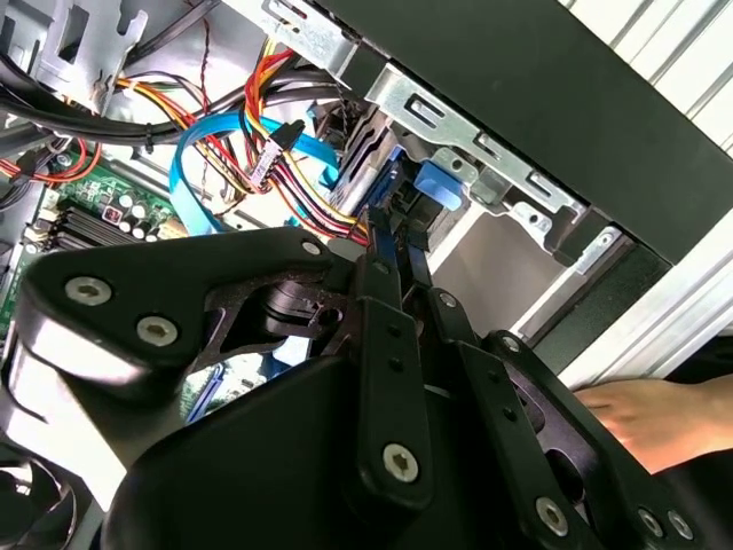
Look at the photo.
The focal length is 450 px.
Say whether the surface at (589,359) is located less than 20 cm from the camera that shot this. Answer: No.
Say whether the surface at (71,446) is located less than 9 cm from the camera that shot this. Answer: Yes.
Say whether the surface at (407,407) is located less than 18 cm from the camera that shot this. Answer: Yes.
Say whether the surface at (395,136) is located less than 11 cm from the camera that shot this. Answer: No.
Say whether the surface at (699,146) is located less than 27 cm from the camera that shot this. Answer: Yes.
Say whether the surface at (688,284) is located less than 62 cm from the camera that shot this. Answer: Yes.
